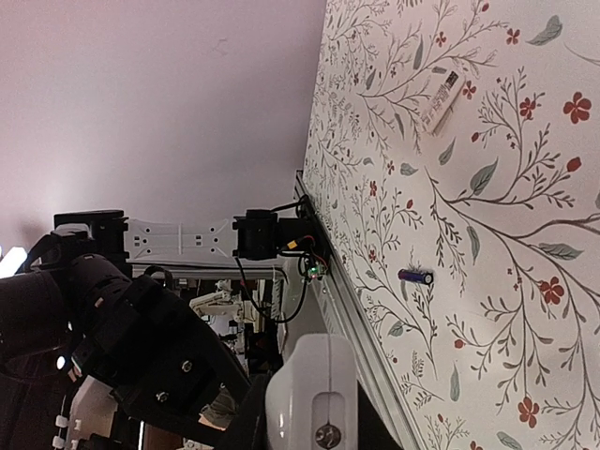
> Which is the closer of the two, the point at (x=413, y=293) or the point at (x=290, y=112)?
point at (x=413, y=293)
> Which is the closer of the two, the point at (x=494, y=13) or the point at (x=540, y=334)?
point at (x=540, y=334)
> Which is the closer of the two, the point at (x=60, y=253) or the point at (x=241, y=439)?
point at (x=241, y=439)
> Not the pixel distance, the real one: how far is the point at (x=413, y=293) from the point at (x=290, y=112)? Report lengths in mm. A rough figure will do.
536
